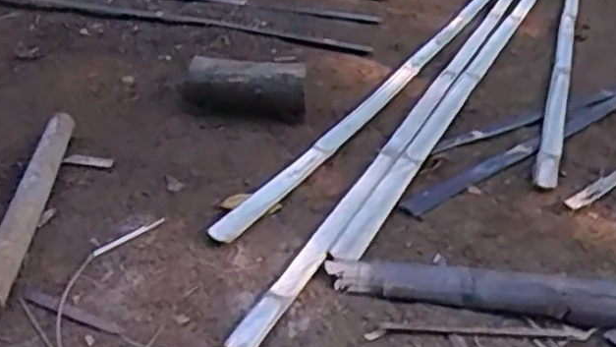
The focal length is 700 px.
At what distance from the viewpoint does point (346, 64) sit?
6.763 feet

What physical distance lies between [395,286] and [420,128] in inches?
24.07

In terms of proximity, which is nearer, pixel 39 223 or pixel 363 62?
pixel 39 223

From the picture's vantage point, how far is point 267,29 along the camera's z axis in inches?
83.82

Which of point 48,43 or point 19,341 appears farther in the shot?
point 48,43

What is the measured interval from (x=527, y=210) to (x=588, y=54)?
3.165 ft

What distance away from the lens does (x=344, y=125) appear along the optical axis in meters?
1.663

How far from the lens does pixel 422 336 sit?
1105mm

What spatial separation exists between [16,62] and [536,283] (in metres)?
1.558

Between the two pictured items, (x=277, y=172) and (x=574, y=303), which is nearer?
(x=574, y=303)

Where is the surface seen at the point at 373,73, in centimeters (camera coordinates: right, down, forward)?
(18.5, -28.3, 198.8)

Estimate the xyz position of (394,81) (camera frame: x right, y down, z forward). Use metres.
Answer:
(0.232, -0.249, 1.903)

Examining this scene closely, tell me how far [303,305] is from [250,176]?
38.1 cm

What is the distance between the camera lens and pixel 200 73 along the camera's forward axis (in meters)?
1.628

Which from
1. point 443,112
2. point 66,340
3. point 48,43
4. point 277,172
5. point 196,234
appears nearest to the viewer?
point 66,340

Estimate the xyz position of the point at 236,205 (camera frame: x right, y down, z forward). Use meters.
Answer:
(-0.139, 0.063, 1.353)

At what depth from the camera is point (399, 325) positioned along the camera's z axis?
1.120m

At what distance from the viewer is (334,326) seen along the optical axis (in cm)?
111.3

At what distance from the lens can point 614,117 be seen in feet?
6.089

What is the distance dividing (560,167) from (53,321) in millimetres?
1103

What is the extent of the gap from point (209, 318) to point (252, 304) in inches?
2.95

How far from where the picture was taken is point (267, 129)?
5.414 feet

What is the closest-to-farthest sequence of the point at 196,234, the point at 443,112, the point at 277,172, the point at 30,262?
the point at 30,262 < the point at 196,234 < the point at 277,172 < the point at 443,112
